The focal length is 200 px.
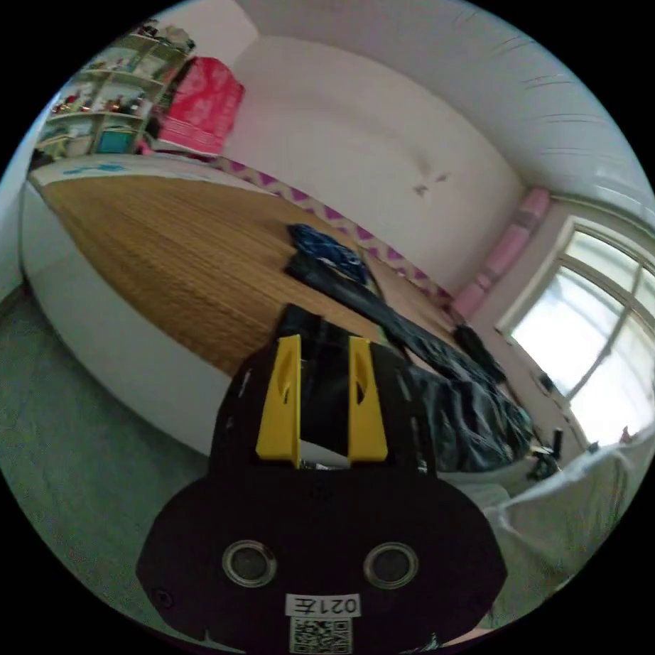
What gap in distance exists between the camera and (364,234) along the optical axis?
6.777ft

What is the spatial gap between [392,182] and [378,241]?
68.3cm

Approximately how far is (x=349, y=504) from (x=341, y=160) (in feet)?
7.71

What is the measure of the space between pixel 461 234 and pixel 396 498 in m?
2.73

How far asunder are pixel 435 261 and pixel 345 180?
4.553 ft

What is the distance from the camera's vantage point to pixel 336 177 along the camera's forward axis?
1.74m

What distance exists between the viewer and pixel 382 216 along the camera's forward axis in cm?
195.0

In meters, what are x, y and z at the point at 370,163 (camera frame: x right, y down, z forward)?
(0.433, -1.664, 1.630)

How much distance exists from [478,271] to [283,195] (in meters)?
2.53

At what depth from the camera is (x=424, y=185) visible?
1703mm

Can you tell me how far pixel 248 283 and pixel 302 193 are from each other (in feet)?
6.54

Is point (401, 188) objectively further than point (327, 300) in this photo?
Yes

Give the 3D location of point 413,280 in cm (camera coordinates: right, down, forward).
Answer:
(105.8, -58.5, 231.4)

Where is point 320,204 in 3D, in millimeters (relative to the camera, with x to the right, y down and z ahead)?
(-78, -1288, 1904)

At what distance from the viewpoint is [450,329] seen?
54.20 inches

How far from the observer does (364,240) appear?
2.10 metres

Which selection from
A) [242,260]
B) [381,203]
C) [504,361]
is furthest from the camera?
[381,203]

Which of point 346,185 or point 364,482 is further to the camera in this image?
point 346,185

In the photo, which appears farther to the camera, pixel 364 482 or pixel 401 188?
pixel 401 188

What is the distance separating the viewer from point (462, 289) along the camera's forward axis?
2.31 meters

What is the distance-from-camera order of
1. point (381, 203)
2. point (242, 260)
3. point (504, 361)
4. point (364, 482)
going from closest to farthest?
point (364, 482)
point (242, 260)
point (504, 361)
point (381, 203)

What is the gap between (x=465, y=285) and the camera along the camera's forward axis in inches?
89.82

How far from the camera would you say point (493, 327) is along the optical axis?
175.5cm
